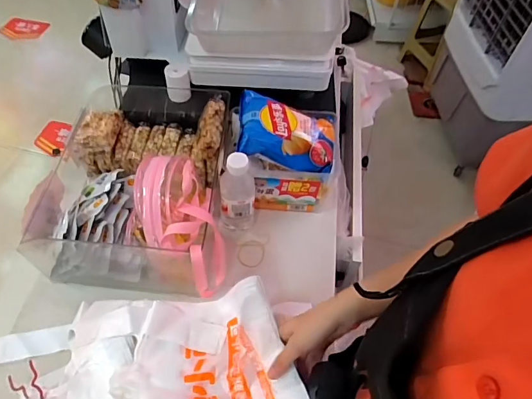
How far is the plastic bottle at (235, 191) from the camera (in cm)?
66.2
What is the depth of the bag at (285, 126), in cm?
67.1
